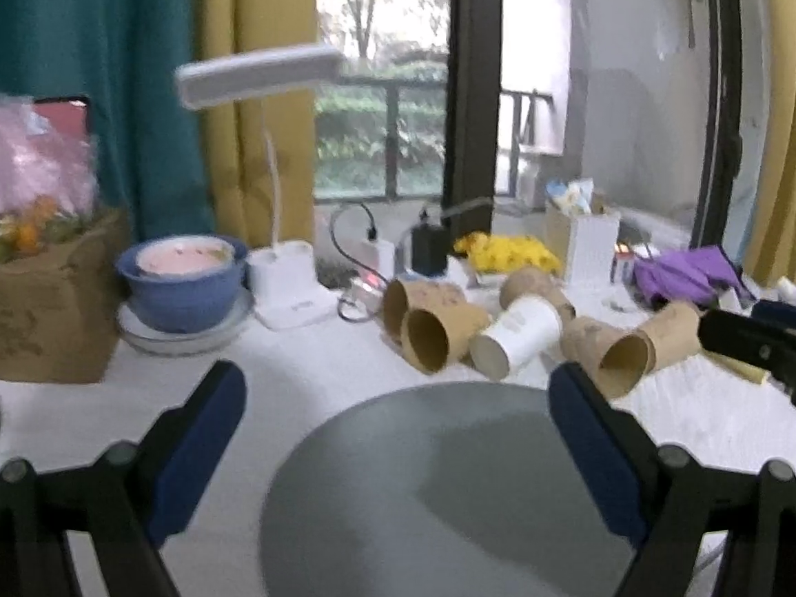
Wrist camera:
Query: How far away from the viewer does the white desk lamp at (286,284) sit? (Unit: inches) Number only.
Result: 20.6
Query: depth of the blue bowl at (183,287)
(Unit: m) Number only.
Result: 0.395
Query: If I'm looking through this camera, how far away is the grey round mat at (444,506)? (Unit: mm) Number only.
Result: 257
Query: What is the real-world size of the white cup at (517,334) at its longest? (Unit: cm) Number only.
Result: 10.3
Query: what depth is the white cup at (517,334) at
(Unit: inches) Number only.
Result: 15.6
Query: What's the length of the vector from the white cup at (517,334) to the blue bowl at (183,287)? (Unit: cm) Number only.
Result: 33.9
